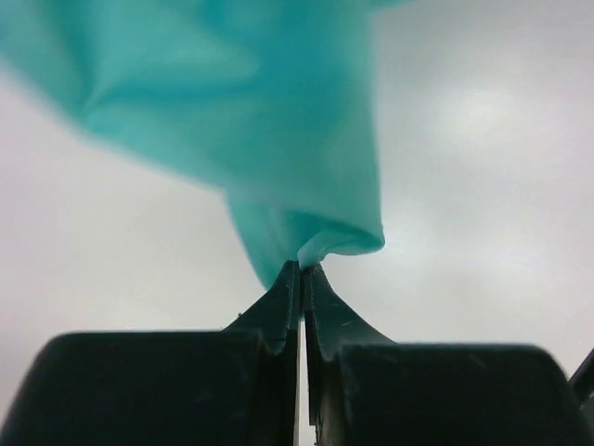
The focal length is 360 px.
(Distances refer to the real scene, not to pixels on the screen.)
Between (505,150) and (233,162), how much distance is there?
0.145 meters

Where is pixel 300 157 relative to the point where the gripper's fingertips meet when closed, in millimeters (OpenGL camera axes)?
(-2, 55, -50)

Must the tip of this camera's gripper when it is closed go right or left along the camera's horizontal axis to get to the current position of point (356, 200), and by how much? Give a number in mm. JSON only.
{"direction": "right", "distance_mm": 31}

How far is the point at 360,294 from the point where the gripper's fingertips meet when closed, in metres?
0.111

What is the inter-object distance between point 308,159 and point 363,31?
0.068m

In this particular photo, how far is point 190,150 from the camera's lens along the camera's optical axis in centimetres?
21.4

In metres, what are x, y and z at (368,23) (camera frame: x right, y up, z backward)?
(0.032, 0.094, -0.170)

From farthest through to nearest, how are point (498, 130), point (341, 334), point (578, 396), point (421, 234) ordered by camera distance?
point (578, 396), point (421, 234), point (498, 130), point (341, 334)

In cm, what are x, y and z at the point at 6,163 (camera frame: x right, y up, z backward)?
(-22.8, 4.7, -27.6)

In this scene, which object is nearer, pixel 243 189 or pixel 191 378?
pixel 191 378

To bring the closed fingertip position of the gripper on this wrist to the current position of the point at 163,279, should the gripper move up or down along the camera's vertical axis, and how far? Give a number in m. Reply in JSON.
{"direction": "down", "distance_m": 0.026}

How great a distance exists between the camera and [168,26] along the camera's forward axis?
0.172m

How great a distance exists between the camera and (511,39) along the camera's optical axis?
161mm

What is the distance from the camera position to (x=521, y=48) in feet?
0.529

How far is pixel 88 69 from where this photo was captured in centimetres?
19.9

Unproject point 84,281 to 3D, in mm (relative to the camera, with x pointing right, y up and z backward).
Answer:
(-193, -51, -320)

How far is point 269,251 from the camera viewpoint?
24.3 cm

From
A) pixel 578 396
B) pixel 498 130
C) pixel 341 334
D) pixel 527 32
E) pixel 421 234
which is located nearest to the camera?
pixel 341 334

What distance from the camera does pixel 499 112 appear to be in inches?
6.91

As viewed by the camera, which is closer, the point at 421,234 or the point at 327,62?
the point at 327,62

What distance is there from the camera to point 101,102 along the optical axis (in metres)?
0.209

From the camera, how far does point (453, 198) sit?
20.1 centimetres

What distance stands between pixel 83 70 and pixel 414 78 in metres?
0.180

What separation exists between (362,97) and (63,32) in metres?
0.164

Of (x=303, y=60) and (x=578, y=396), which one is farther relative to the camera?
(x=578, y=396)

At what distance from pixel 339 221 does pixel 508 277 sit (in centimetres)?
10.7

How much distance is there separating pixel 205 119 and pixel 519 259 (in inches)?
7.68
